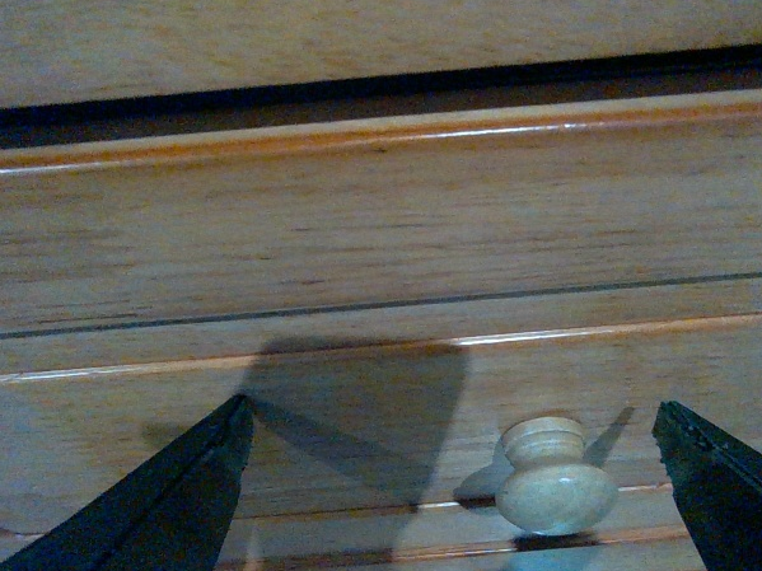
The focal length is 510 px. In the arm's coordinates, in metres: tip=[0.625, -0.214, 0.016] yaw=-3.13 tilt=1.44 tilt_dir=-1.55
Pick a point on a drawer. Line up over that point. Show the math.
Drawer: pixel (383, 215)
Spot straight below the gripper: (451, 418)
Gap right in the picture: about -0.010 m
Gap up in the picture: about -0.003 m
Picture right, in the arm's axes = (cos(yaw), sin(yaw)) = (cos(-3.13), sin(-3.13)) = (-1.000, -0.012)
Picture up, in the arm's axes = (-sin(yaw), cos(yaw)) = (0.012, -1.000)
Move = gap right * picture right + gap up * picture up = -0.010 * (-1.000, -0.012) + (-0.003) * (0.012, -1.000) = (0.010, 0.003) m
Goal = tip + move = (0.625, -0.214) + (0.010, 0.003) = (0.635, -0.211) m
Distance to move = sqrt(0.010^2 + 0.003^2) = 0.010 m
Lined up already (within 0.02 m)? 0.010 < 0.02, so yes
